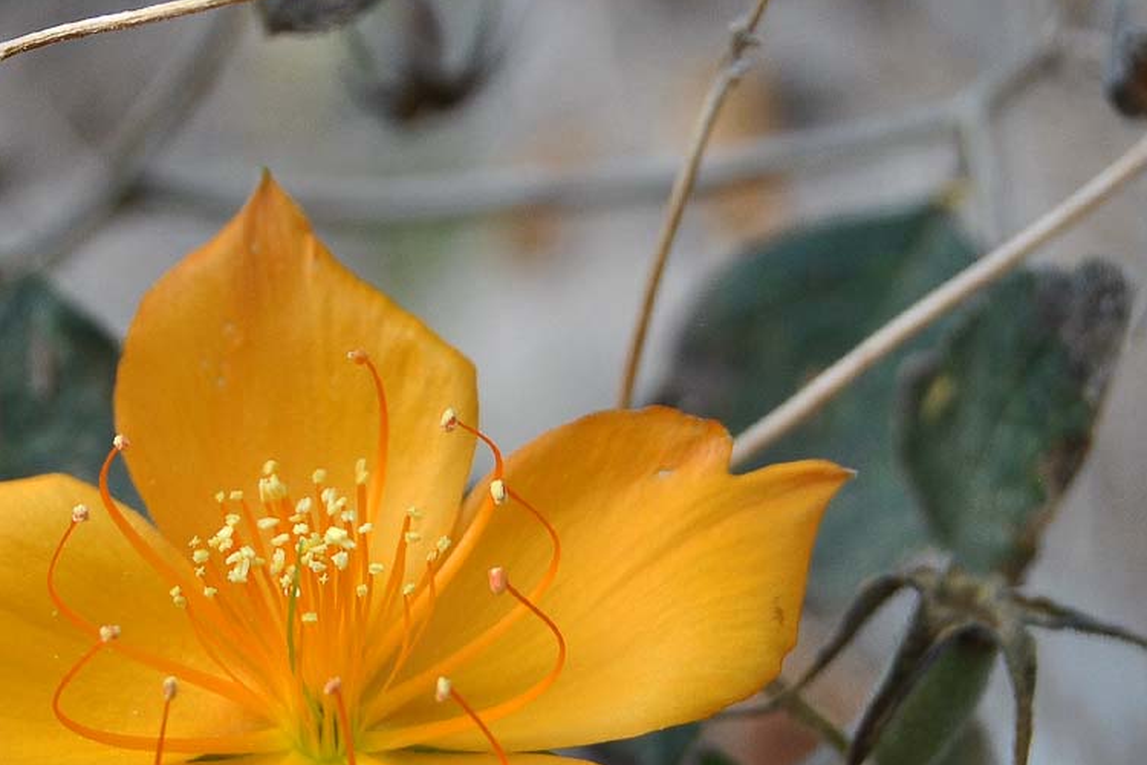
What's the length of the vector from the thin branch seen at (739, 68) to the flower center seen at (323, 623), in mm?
37 millimeters
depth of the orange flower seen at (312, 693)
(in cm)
16 centimeters
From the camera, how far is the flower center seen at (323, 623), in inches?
6 inches
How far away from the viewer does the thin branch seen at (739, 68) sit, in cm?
15 centimeters
